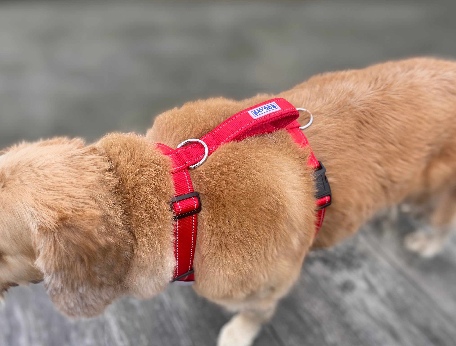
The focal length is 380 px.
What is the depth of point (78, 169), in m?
0.397
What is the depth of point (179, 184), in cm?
41.4
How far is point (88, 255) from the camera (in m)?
0.383
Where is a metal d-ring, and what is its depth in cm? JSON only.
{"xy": [205, 151], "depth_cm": 43.1}
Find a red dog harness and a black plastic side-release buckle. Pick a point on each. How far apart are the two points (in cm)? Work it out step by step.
Red dog harness: at (205, 147), depth ≈ 43.1 cm
Black plastic side-release buckle: at (322, 184), depth ≈ 46.3 cm
Difference across the image ≈ 14.5 cm
Depth difference = 46.3 - 43.1 = 3.2 cm
Straight-line distance = sqrt(difference across the image^2 + depth difference^2) = sqrt(14.5^2 + 3.2^2) = 14.8 cm
